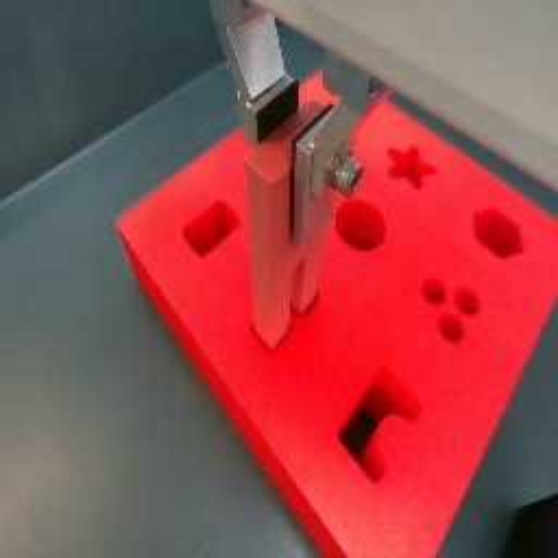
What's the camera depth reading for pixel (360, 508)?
Roughly 15.5 centimetres.

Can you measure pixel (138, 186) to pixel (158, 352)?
I get 13.5 centimetres.

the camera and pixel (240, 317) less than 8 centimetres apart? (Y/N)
N

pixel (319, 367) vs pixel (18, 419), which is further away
Pixel (18, 419), it's more distant.

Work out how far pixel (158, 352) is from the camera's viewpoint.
About 24.2 centimetres.

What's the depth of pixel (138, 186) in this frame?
About 31.6 centimetres.

